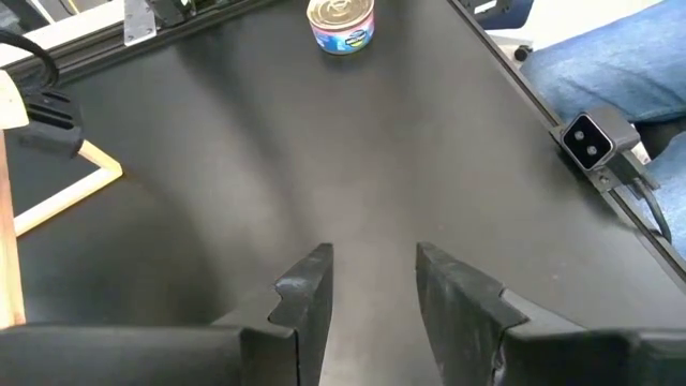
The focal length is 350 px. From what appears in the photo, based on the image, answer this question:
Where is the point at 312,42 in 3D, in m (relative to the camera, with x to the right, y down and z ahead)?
(-0.046, -0.212, 0.475)

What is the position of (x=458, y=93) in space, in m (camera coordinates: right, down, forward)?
(0.128, -0.117, 0.396)

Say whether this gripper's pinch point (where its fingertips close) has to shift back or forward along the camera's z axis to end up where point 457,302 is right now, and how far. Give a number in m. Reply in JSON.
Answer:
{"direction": "back", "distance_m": 0.033}

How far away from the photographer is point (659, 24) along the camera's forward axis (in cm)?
47.4

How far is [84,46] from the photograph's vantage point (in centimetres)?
54.3

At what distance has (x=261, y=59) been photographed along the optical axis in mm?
476

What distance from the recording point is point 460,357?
76 mm

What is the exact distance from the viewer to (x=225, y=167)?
406 millimetres

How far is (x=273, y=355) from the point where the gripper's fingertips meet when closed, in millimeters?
66

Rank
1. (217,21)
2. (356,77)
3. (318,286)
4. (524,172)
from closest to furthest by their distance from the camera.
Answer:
(318,286) → (524,172) → (356,77) → (217,21)

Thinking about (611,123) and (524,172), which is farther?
(524,172)

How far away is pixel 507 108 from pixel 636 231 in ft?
0.545

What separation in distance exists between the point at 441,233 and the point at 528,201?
8.9cm

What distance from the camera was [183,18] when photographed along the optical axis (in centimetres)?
52.2

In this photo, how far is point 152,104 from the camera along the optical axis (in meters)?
0.472

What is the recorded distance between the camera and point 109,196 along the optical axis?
1.364 feet

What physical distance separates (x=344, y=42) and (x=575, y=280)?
35.8 centimetres

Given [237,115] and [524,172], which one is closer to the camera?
[524,172]

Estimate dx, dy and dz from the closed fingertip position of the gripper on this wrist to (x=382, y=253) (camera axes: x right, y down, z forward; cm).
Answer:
(2.4, 3.5, 22.1)

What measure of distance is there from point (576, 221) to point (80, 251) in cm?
51.7

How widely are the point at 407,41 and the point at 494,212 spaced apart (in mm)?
253

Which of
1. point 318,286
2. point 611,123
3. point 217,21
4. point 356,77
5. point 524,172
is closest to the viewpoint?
point 318,286

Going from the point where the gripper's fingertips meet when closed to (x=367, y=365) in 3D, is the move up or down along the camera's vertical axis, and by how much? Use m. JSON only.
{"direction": "down", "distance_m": 0.123}

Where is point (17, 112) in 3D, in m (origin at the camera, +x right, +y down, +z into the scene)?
(-0.189, -0.049, 0.198)

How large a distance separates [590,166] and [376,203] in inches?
7.76

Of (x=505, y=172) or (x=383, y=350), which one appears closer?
(x=383, y=350)

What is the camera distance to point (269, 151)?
1.329ft
